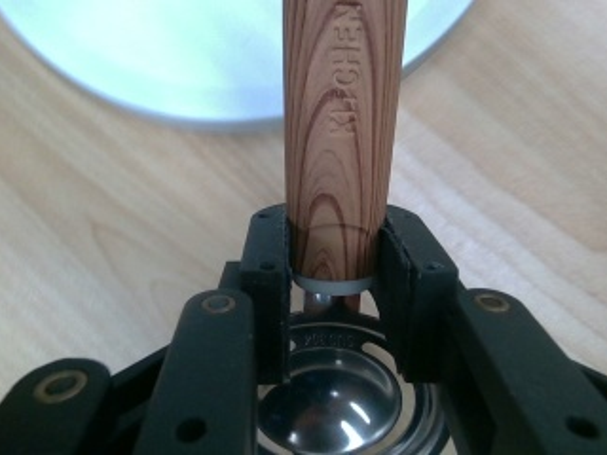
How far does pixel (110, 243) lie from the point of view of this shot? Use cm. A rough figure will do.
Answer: ~15 cm
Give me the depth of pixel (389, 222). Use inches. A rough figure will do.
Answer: ~4 in
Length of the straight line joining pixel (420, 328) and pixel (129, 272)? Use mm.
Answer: ~113 mm
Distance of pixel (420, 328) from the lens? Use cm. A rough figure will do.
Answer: ~8 cm
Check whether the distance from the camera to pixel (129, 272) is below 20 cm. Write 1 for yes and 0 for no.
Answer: 1
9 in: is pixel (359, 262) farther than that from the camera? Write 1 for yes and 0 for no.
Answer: 0
